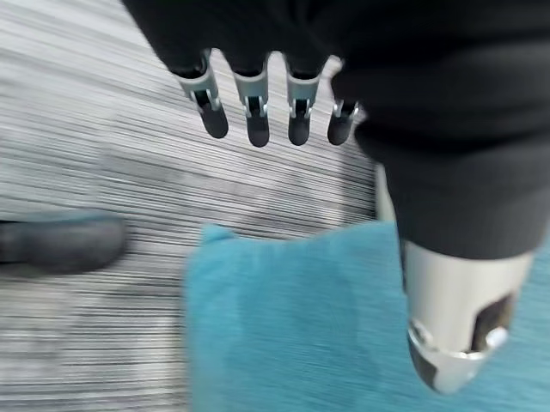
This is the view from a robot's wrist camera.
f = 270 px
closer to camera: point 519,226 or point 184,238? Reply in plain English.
Pretty sure it's point 519,226.
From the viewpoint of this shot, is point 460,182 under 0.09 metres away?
yep
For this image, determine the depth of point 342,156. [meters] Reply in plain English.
0.590 metres from the camera.
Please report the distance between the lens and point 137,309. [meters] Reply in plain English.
Point 137,309 sits about 0.398 metres away.
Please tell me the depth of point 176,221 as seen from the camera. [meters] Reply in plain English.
0.446 metres.
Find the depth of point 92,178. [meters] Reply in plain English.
It's about 0.408 metres away.
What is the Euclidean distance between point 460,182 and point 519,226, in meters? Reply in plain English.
My estimate is 0.016 metres.
